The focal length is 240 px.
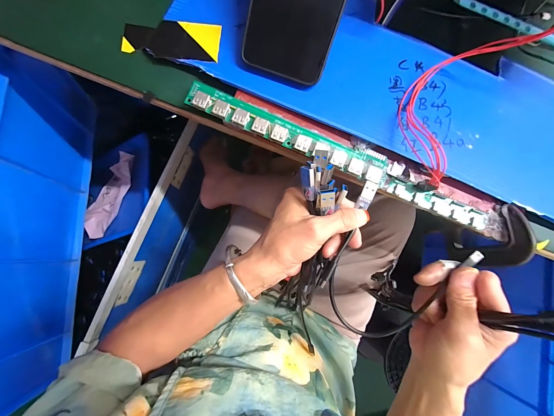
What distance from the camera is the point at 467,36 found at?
0.266 metres

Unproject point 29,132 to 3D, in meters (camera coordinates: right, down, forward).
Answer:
(-0.349, -0.106, 0.343)

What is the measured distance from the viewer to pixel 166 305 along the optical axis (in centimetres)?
23.3

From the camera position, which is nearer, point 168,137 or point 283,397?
point 283,397

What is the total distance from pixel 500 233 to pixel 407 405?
0.629ft

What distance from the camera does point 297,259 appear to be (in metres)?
0.206

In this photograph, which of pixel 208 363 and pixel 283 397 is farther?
pixel 208 363

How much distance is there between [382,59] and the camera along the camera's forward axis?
24.6cm

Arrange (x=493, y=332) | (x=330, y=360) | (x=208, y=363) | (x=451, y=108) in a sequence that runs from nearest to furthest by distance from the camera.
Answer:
(x=493, y=332), (x=451, y=108), (x=208, y=363), (x=330, y=360)

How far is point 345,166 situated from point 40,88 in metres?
0.451

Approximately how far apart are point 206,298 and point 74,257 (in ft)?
1.178

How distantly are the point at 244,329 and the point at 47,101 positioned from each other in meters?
0.454

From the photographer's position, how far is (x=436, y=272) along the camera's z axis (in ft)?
0.681

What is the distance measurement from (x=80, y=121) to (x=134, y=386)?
45.2 centimetres

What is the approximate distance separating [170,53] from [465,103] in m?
0.294

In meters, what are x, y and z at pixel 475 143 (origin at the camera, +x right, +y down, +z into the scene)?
(0.192, -0.062, 0.235)

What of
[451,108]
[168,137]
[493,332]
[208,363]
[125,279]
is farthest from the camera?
[168,137]

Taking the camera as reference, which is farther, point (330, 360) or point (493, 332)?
point (330, 360)

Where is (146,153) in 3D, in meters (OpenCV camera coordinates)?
(-0.299, -0.124, 0.559)

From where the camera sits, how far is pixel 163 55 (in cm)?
23.6

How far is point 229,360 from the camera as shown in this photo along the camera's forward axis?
11.50 inches

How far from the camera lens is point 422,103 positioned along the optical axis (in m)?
0.239

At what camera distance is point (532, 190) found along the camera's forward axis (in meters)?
0.242
